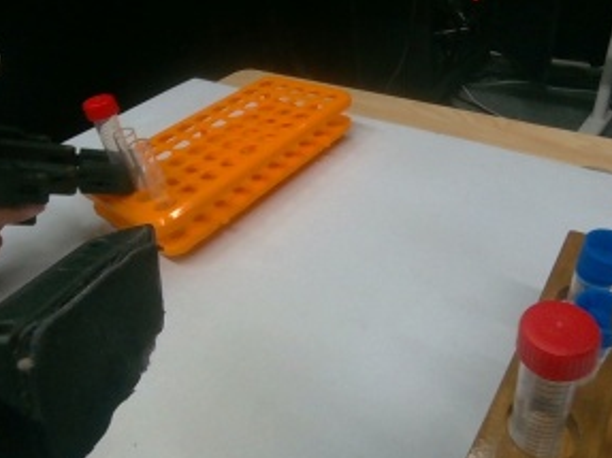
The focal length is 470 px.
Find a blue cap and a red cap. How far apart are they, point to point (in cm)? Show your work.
Blue cap: at (604, 250), depth: about 15.6 cm
Red cap: at (559, 337), depth: about 12.4 cm
Gap in the image plane: about 3.7 cm
Depth gap = 15.6 - 12.4 = 3.2 cm
Straight-line distance = sqrt(gap in the image plane^2 + depth gap^2) = sqrt(3.7^2 + 3.2^2) = 4.9 cm
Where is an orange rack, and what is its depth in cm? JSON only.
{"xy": [224, 156], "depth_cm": 39.3}
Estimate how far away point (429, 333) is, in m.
0.29
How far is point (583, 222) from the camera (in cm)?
34.9
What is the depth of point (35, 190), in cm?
30.3
